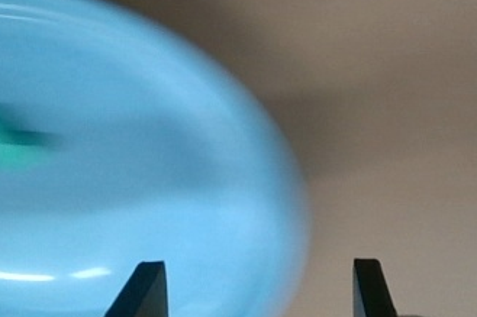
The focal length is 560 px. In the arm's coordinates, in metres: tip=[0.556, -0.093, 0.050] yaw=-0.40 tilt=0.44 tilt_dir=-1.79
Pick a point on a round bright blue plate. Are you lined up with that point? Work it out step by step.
Round bright blue plate: pixel (118, 144)
Spot straight below the gripper: (255, 180)
Error right in the picture ≈ -0.048 m
Error up in the picture ≈ 0.018 m
Picture right, in the arm's axes = (cos(yaw), sin(yaw)) = (cos(-0.40), sin(-0.40)) = (0.921, -0.389)
Picture up, in the arm's axes = (-sin(yaw), cos(yaw)) = (0.389, 0.921)
Move = error right × picture right + error up × picture up = -0.048 × (0.921, -0.389) + 0.018 × (0.389, 0.921) = (-0.037, 0.035) m
New position = tip + move = (0.556, -0.093) + (-0.037, 0.035) = (0.519, -0.058) m
Length of the move = √((-0.037)² + 0.035²) = 0.051 m
Lined up (within 0.02 m)? 0.051 ≥ 0.02, so no
